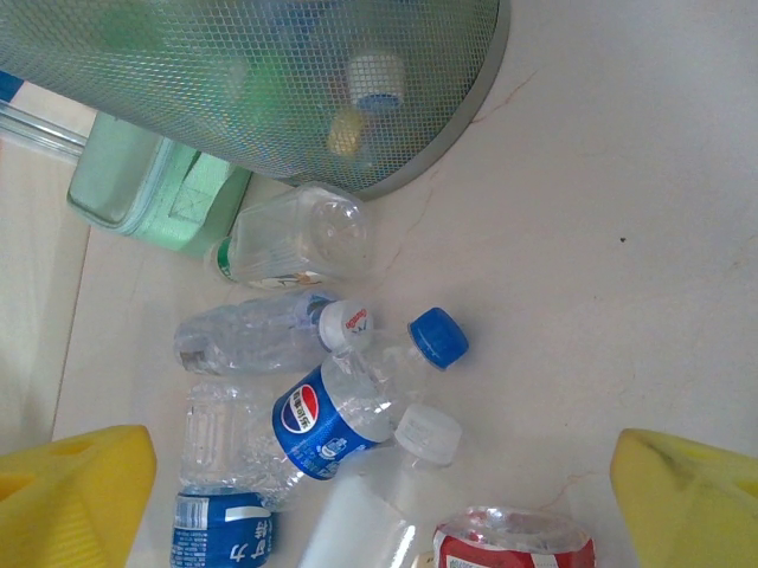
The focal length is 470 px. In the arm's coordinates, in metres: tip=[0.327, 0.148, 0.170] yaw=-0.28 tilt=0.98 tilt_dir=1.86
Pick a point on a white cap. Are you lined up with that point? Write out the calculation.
White cap: pixel (428, 432)
Where the gripper would land, going straight down: (597, 439)
Error right in the picture ≈ -0.065 m
Error up in the picture ≈ 0.003 m
Picture right, in the arm's axes = (cos(yaw), sin(yaw)) = (cos(-0.28), sin(-0.28)) = (0.961, -0.276)
Picture up, in the arm's axes = (-sin(yaw), cos(yaw)) = (0.276, 0.961)
Move = error right × picture right + error up × picture up = -0.065 × (0.961, -0.276) + 0.003 × (0.276, 0.961) = (-0.062, 0.021) m
New position = tip + move = (0.327, 0.148) + (-0.062, 0.021) = (0.265, 0.169) m
Distance to move = √((-0.062)² + 0.021²) = 0.065 m
Lined up (within 0.02 m)? 0.065 ≥ 0.02, so no
